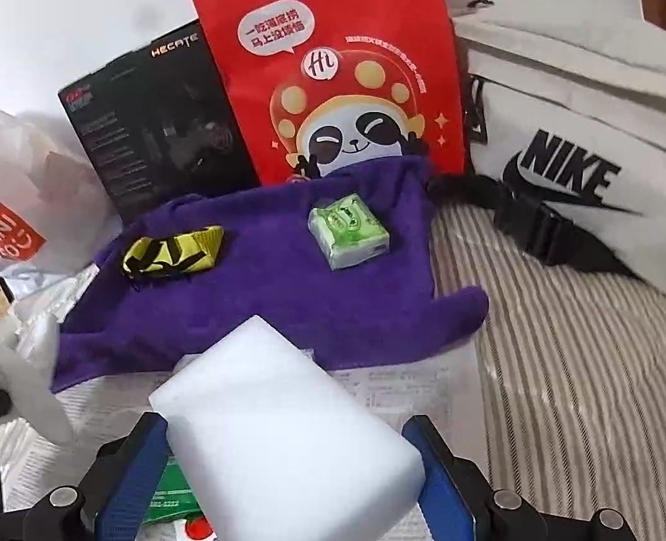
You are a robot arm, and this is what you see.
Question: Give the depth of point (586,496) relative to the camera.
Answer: ~15.1 cm

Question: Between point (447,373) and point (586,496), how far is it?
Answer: ~11.9 cm

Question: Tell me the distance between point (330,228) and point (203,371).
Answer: ~24.6 cm

